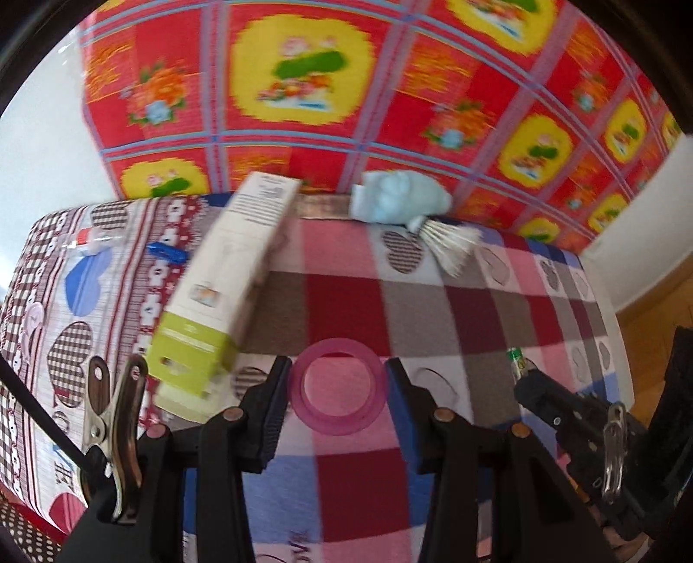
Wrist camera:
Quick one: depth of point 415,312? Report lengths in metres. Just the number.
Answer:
0.247
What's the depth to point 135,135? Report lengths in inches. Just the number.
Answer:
6.7
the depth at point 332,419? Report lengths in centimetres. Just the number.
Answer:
10.7
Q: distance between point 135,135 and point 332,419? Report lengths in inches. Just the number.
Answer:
11.6
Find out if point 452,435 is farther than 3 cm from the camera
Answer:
yes
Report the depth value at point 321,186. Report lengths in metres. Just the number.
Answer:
0.282
